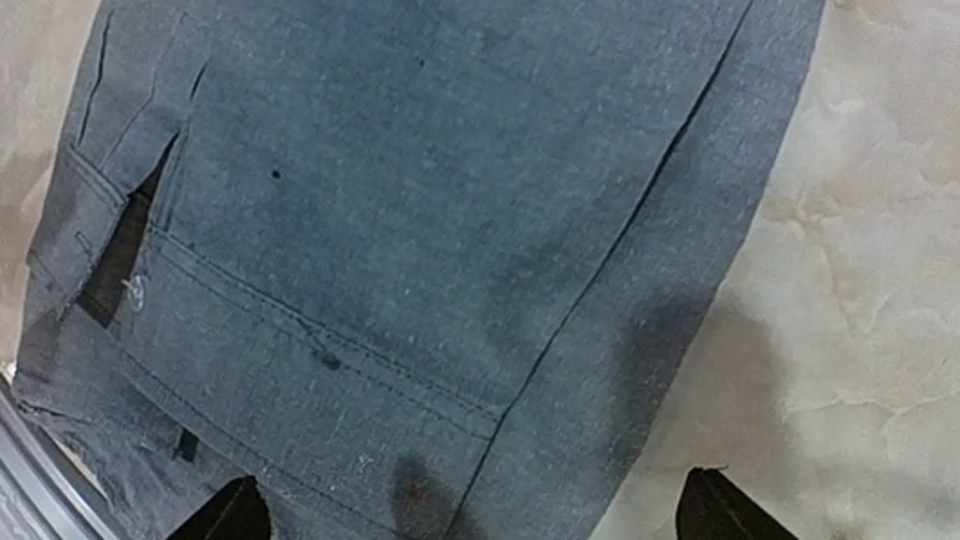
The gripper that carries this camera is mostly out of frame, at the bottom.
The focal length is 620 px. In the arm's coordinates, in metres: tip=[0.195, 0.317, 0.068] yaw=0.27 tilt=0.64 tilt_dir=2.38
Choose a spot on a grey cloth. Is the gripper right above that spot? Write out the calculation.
Grey cloth: pixel (450, 49)
Going straight down, the gripper lands at: (552, 429)
Gap right in the picture: about -0.021 m
Gap up in the picture: about 0.096 m
Picture right, in the arm's axes = (cos(yaw), sin(yaw)) = (cos(0.27), sin(0.27)) = (0.964, 0.267)
Picture up, in the arm's axes = (-sin(yaw), cos(yaw)) = (-0.267, 0.964)
Move = gap right * picture right + gap up * picture up = -0.021 * (0.964, 0.267) + 0.096 * (-0.267, 0.964) = (-0.046, 0.087) m
New position = tip + move = (0.195, 0.317) + (-0.046, 0.087) = (0.149, 0.404) m
Distance to move = sqrt((-0.046)^2 + 0.087^2) = 0.098 m
Lined up (within 0.02 m)? 0.098 >= 0.02, so no
